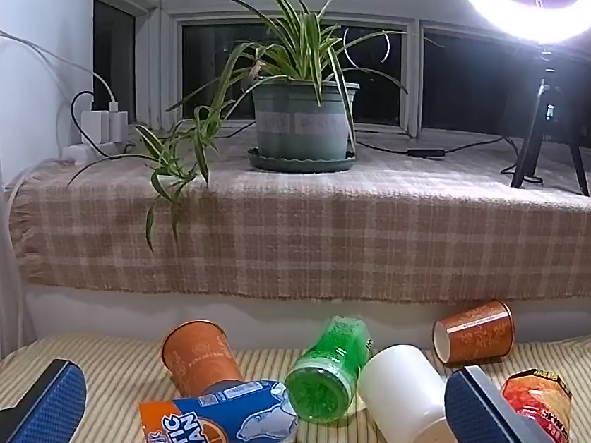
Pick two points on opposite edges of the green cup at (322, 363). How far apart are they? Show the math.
Actual size ≈ 5.5 cm
Edges: (304, 352), (356, 384)
Size in pixels = √((356 − 304)² + (384 − 352)²) = 61 px
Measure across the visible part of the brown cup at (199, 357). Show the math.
Actual size ≈ 6.2 cm
Edges: (168, 370), (227, 346)
Size in pixels = √((227 − 168)² + (370 − 346)²) = 64 px
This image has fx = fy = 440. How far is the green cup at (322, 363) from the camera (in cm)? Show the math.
Distance from the camera = focal length × actual size / size in pixels = 440 × 5.5 / 61 = 39.7 cm
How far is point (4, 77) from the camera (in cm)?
45.1
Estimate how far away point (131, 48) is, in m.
1.030
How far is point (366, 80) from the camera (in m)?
1.123
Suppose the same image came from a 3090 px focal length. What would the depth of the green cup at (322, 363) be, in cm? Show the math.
Distance from the camera = focal length × actual size / size in pixels = 3090 × 5.5 / 61 = 278.6 cm
